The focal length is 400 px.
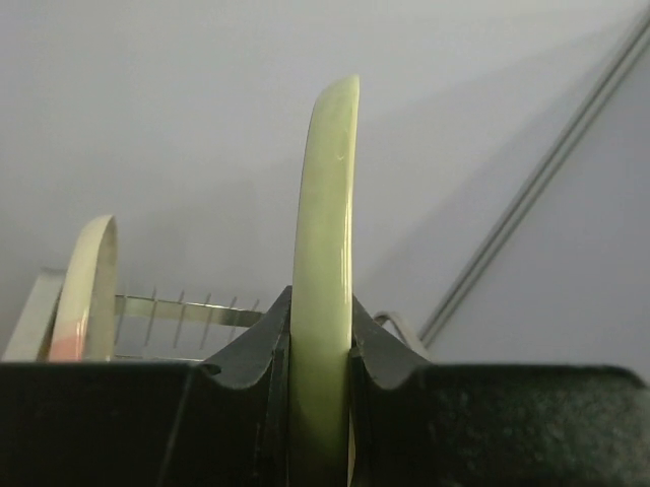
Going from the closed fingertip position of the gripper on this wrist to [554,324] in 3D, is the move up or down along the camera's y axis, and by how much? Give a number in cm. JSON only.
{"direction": "down", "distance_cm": 13.1}

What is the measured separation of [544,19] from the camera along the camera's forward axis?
0.571m

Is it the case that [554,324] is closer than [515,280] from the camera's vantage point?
Yes

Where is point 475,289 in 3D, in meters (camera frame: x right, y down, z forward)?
(0.346, 0.098, 0.915)

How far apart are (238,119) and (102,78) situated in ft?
0.470

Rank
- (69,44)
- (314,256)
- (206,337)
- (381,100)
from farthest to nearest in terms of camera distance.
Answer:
(206,337)
(381,100)
(69,44)
(314,256)

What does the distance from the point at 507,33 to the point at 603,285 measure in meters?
0.469

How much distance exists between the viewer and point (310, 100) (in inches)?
19.45

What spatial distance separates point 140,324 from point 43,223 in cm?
21.1

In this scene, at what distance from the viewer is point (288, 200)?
1.877 feet

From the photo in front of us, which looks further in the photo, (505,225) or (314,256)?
(505,225)

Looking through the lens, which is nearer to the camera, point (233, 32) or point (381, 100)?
point (233, 32)

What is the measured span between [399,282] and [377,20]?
495mm

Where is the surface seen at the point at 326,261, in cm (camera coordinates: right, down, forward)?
(0.0, 0.3, 9.8)

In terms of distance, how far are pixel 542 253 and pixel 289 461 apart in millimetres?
840

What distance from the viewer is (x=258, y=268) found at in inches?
24.48

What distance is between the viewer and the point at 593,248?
724 millimetres

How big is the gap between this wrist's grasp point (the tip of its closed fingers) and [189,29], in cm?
36.8

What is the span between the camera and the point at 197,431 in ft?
0.129

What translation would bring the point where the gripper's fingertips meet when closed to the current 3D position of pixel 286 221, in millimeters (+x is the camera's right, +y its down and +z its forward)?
(-57, -57, 444)

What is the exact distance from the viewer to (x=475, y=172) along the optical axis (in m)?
0.708

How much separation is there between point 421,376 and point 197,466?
0.98 inches

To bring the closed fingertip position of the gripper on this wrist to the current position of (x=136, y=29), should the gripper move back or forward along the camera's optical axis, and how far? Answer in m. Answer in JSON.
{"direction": "forward", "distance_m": 0.227}

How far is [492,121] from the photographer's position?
2.128 ft

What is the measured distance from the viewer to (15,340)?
0.282m

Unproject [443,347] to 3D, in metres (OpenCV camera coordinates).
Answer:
(0.287, 0.247, 0.972)

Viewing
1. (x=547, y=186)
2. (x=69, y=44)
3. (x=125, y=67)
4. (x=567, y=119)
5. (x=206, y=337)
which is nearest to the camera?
(x=69, y=44)
